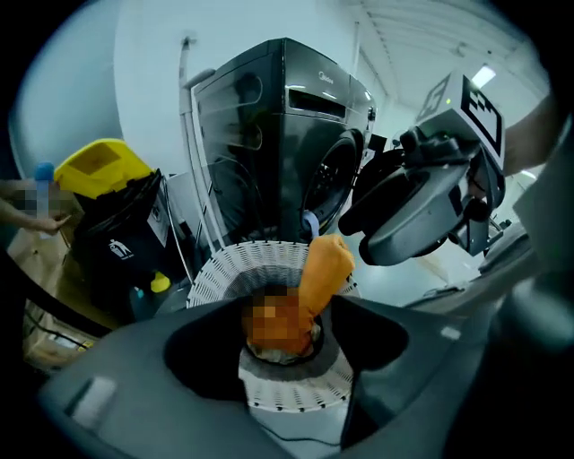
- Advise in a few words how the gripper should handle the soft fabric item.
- Pinch a fold firmly, lift slowly.
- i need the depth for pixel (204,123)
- 35.8 cm
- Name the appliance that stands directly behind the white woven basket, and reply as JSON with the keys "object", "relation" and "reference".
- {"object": "washing machine", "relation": "behind", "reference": "white woven basket"}
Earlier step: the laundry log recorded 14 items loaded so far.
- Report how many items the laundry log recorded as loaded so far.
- 14 items
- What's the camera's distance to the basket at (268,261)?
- 43.7 cm
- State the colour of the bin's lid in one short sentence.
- The bin's lid is yellow.
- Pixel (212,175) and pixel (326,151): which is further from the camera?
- pixel (212,175)
